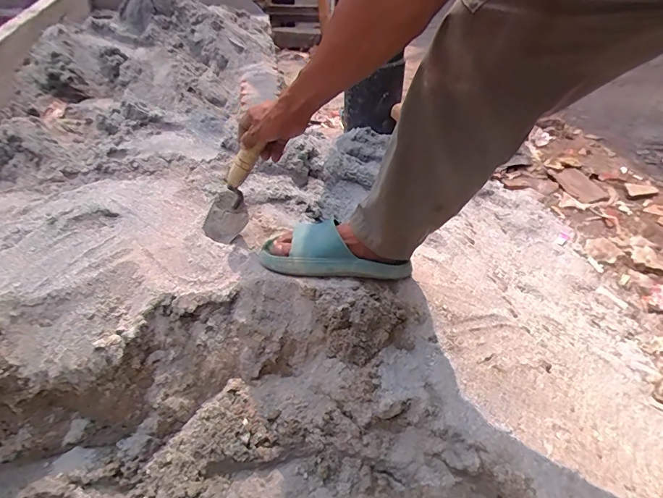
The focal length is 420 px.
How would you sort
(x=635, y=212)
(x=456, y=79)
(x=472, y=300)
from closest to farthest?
(x=456, y=79) < (x=472, y=300) < (x=635, y=212)

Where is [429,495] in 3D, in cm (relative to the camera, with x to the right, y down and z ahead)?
(15.7, 39.5, 67.1)

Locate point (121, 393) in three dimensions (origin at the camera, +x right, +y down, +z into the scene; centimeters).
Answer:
(-37.3, 25.6, 74.2)

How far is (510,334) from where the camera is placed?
770 mm

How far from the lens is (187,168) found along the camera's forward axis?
37.51 inches

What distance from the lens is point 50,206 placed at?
874 millimetres

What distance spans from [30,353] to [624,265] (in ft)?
4.58

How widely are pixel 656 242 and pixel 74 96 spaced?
6.746ft

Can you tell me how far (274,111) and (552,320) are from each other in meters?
0.76

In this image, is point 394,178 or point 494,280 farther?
point 494,280

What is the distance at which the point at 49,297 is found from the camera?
729 mm

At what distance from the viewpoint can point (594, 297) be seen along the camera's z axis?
3.487 feet

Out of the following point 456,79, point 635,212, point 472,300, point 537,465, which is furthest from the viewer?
point 635,212

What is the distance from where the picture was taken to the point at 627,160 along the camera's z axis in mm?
1587

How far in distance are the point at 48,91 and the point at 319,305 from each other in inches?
61.36

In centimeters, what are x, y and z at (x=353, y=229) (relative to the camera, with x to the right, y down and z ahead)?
(4.1, -3.7, 77.9)

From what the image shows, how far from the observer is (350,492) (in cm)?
70.0

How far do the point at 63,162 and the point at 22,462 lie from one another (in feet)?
2.01

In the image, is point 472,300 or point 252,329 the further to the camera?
point 472,300

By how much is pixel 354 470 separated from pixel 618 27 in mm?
718

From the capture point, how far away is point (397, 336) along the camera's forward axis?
2.423 ft

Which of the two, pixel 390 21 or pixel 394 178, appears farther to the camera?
pixel 394 178

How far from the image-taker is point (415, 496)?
0.67 metres
